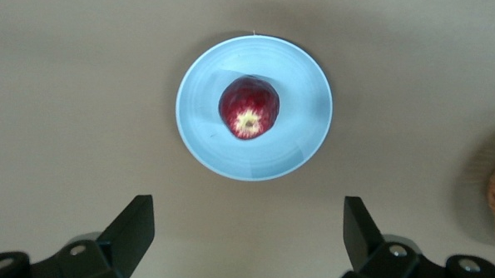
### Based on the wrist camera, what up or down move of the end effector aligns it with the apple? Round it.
I'd say 3 cm up.

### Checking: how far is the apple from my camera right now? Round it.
34 cm from the camera.

